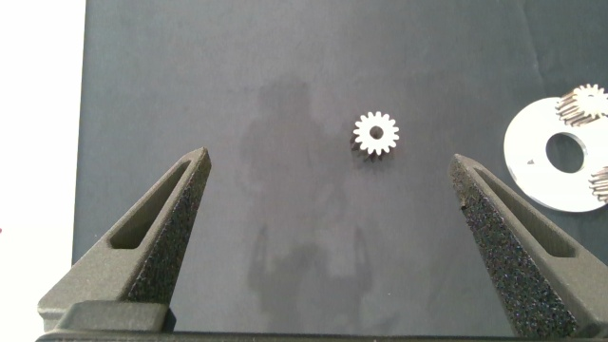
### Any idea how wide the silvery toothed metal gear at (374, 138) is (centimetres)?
approx. 4.7 centimetres

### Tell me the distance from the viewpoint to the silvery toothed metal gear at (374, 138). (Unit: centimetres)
approx. 35.8 centimetres

